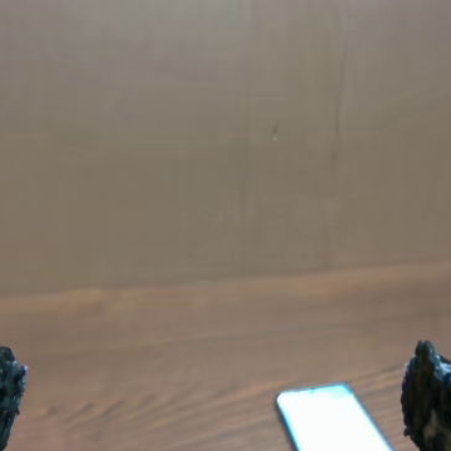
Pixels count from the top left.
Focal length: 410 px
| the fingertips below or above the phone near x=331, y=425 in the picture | above |
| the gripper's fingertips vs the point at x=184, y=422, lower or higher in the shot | higher |
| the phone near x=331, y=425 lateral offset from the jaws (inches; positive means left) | -4.0 |
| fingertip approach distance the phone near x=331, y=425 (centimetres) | 17.9 |
